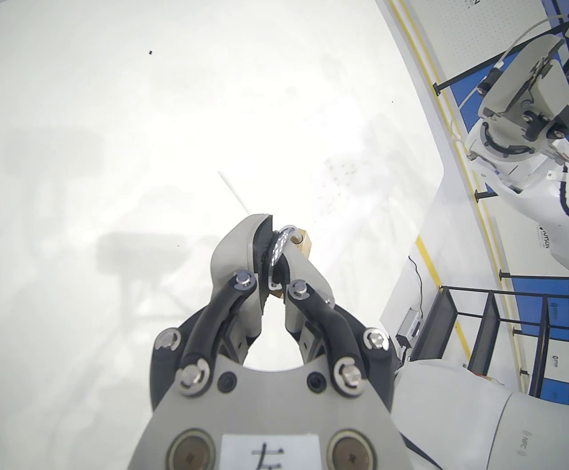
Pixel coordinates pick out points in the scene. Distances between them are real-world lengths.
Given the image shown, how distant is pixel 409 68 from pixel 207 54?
8.732 ft

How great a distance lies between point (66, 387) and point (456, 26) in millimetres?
3266

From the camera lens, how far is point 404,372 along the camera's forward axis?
461mm

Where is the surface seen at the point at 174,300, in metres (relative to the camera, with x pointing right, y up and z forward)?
(-0.098, -0.062, 0.201)

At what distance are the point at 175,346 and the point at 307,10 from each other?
474mm

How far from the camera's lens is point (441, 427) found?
35.1cm

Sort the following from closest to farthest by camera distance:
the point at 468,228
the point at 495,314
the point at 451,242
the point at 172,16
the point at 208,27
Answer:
the point at 172,16, the point at 208,27, the point at 495,314, the point at 451,242, the point at 468,228

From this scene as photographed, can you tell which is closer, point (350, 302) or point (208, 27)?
point (208, 27)

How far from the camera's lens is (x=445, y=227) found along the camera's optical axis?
7.125 ft

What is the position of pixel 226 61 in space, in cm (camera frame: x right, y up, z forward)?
(-5.9, 20.2, 23.9)

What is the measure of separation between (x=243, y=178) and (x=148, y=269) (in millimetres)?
135

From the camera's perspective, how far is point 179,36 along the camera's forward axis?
0.21 meters

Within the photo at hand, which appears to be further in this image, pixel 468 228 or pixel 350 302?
pixel 468 228

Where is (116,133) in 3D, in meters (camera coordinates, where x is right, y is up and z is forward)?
(-0.141, 0.089, 0.179)

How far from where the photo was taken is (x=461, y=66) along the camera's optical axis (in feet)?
6.51

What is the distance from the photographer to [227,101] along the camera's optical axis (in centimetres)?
23.8

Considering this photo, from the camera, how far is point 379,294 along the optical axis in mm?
395

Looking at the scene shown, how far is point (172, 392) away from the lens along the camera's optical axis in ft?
0.17

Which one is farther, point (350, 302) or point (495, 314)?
point (495, 314)

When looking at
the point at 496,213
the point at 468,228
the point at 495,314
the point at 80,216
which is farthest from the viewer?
the point at 496,213

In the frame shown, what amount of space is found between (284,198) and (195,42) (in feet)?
0.65

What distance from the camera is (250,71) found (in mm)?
256

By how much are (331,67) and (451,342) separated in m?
2.90
